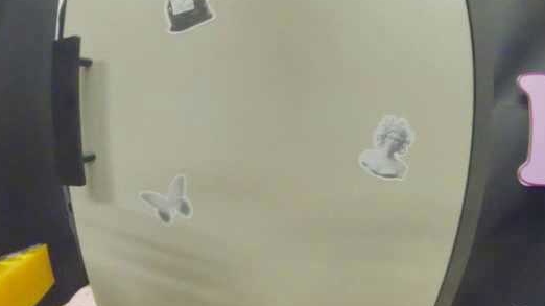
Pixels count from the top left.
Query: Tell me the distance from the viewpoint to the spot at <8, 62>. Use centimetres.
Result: 63.2 cm
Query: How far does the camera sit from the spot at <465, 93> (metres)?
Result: 0.185 m
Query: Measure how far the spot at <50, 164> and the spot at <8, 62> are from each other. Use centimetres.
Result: 34.2 cm
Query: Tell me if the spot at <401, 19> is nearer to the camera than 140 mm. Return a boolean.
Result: False
